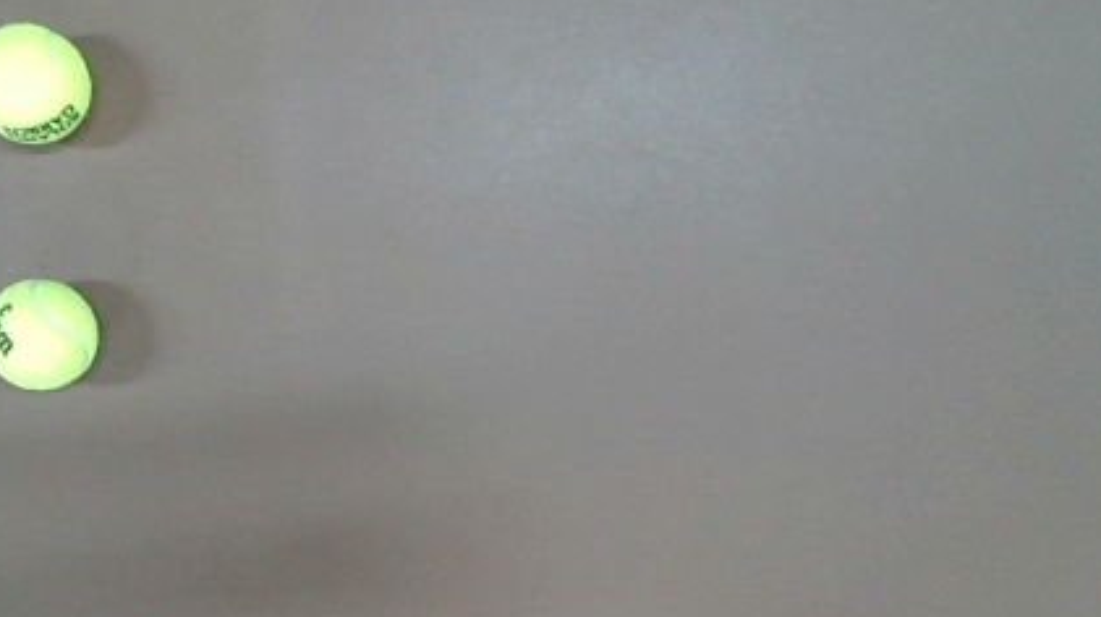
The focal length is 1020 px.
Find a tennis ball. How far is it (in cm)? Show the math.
Location: (27, 77)
Edge pixels: (28, 24), (28, 142)
Span in the image = 142 - 24 = 118 px
True span ≈ 6.5 cm
Distance from the camera = focal length × true span / span in the image = 1020 × 6.5 / 118 = 56.2 cm
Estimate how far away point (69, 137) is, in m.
0.632
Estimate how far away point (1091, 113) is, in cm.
62.2
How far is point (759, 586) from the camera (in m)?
0.674
